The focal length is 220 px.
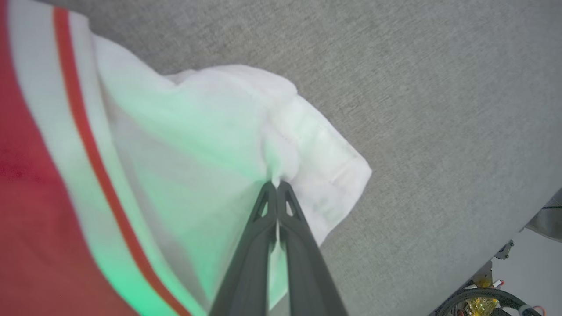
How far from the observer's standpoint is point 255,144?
9.1 cm

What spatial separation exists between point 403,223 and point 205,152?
0.12 meters

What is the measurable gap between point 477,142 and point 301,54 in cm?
12.0

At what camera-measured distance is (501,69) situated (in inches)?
4.76

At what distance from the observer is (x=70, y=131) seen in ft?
0.25

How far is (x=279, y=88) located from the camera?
90mm

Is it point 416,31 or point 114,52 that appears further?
point 416,31

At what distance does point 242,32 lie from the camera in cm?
8.9

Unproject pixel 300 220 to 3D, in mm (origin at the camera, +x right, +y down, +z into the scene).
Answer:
(7, 25, 76)

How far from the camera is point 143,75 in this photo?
0.08 metres

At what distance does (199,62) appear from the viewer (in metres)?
0.09

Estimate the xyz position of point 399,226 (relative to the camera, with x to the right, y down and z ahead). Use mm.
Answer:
(69, 43, 123)

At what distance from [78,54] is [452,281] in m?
0.25

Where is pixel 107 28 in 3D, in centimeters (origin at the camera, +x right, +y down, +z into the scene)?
(-6.7, -4.8, 8.0)

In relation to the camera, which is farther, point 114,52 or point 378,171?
point 378,171

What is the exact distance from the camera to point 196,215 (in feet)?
0.31

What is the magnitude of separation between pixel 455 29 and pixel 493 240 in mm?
155

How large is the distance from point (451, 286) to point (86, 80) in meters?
0.24

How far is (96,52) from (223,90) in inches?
1.83

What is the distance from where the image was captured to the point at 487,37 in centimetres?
11.5

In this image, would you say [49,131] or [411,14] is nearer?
[49,131]
